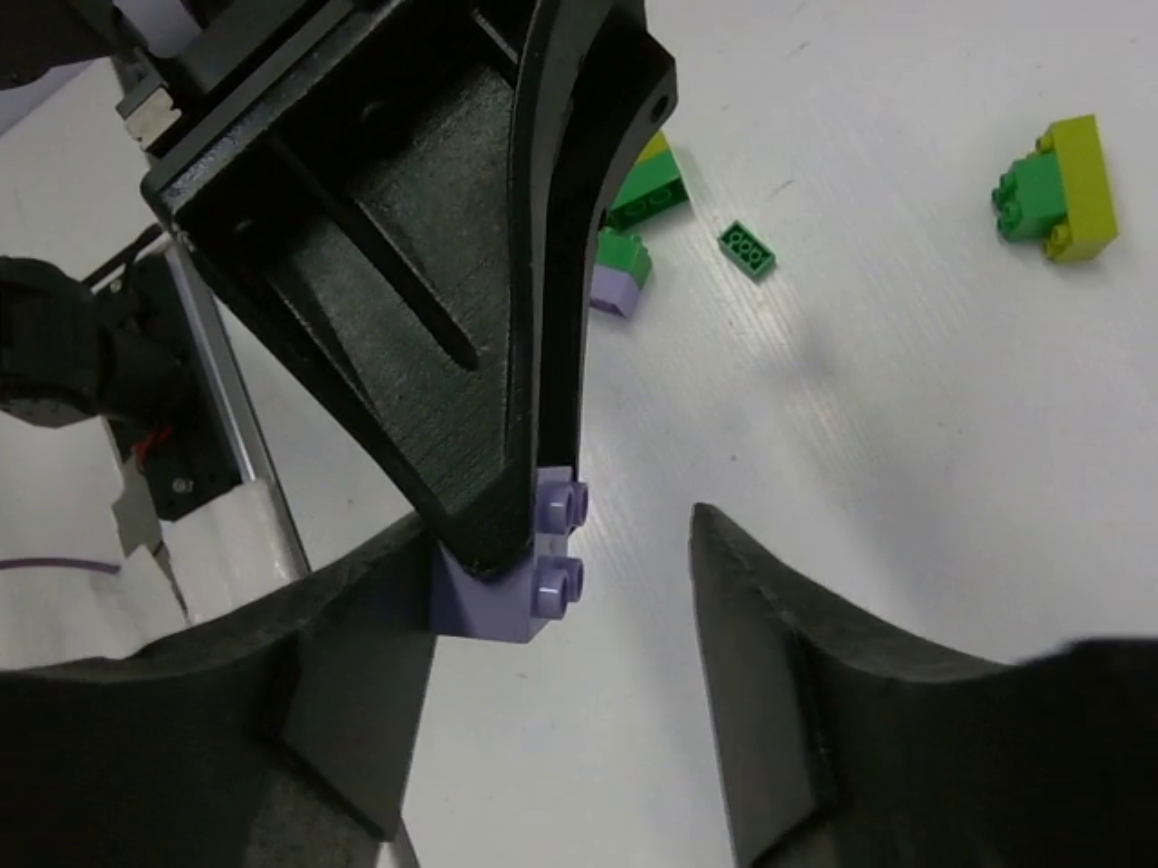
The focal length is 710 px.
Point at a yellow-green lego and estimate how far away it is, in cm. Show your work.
Pixel: (1088, 226)
Edges: (1069, 120), (1084, 259)
Size in the image = sqrt((1084 - 1069)^2 + (259 - 120)^2) = 140 px
Physical size: about 6.8 cm
Depth = focal length * physical size / size in the image = 710 * 6.8 / 140 = 34.5 cm
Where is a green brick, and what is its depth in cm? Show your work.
Pixel: (742, 245)
Edges: (726, 231), (766, 271)
Size in the image = sqrt((766 - 726)^2 + (271 - 231)^2) = 57 px
Physical size: about 3.4 cm
Depth = focal length * physical size / size in the image = 710 * 3.4 / 57 = 42.4 cm
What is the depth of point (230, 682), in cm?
6.2
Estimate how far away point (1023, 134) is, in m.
0.378
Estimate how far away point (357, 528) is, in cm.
46.8
